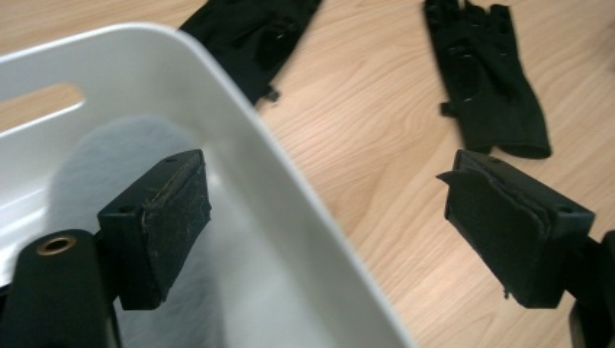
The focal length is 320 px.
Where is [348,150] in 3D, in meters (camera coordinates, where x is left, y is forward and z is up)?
(-0.034, 0.264, 0.020)

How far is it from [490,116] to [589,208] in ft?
0.393

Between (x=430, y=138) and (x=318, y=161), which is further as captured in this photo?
(x=430, y=138)

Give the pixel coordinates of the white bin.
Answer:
(240, 152)

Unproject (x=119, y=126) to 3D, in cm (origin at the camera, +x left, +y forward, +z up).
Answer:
(11.9, 19.8, 3.0)

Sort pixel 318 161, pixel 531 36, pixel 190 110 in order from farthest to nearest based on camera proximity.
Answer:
pixel 531 36
pixel 318 161
pixel 190 110

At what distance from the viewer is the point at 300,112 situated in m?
0.271

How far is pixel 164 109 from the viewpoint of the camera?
217 mm

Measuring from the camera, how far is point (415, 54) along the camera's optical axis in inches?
12.57

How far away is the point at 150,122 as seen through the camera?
20.4 cm

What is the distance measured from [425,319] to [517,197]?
0.593 feet

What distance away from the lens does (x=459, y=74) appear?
0.976ft

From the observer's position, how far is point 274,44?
0.277 meters

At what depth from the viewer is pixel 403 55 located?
12.42 inches

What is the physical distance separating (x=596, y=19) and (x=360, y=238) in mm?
432

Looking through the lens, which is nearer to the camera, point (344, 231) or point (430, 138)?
point (344, 231)

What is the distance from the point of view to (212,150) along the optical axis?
23.4 centimetres

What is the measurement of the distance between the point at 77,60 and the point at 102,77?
17 millimetres
